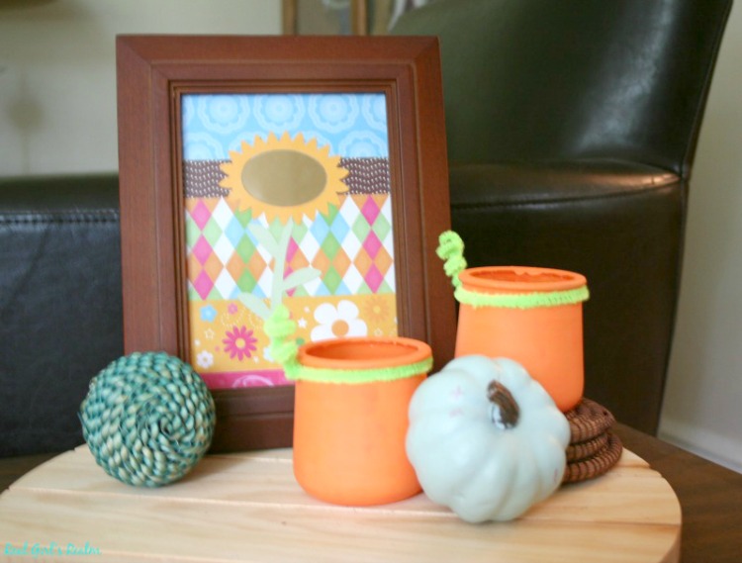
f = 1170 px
1. Edge to edge, how wide is the woven twine spiral? Roughly is fine.
7 centimeters.
2. Edge to edge, how wide is the orange ceramic pot at 357,419? Roughly is fine.
6 centimeters.
3. Edge to edge, how wide is the white pumpkin? Roughly is fine.
8 centimeters.
4. In the actual world, the woven twine spiral at 147,419 is how far from the orange ceramic pot at 357,419? Roughly is fine.
11 centimeters.
